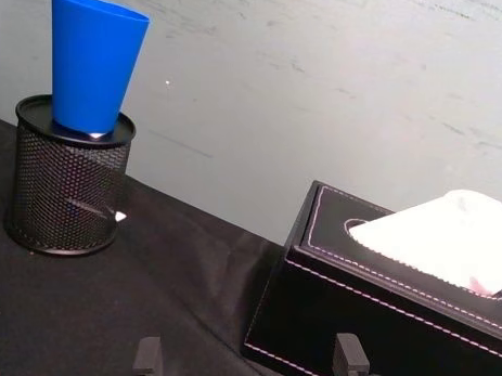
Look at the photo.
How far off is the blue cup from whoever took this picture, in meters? about 0.256m
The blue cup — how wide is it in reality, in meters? about 0.050m
